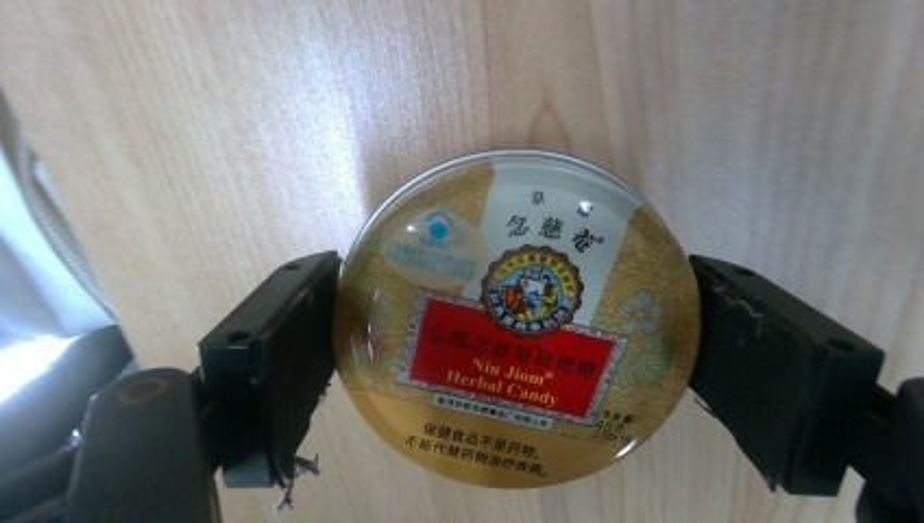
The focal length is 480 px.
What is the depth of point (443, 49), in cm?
10.2
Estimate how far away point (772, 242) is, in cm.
11.3
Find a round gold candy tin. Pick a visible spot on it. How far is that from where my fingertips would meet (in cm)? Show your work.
Where the fingertips would meet: at (498, 288), depth ≈ 11.2 cm
Round gold candy tin: at (519, 321), depth ≈ 8.0 cm
Forward = object depth − fingertip depth = 8.0 − 11.2 = -3.2 cm
Right of the fingertips ≈ 0.1 cm
Down from the fingertips ≈ 0.4 cm
Distance = √(forward² + right² + down²) = √((-3.2)² + 0.1² + 0.4²) = 3.2 cm
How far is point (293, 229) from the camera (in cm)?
12.2
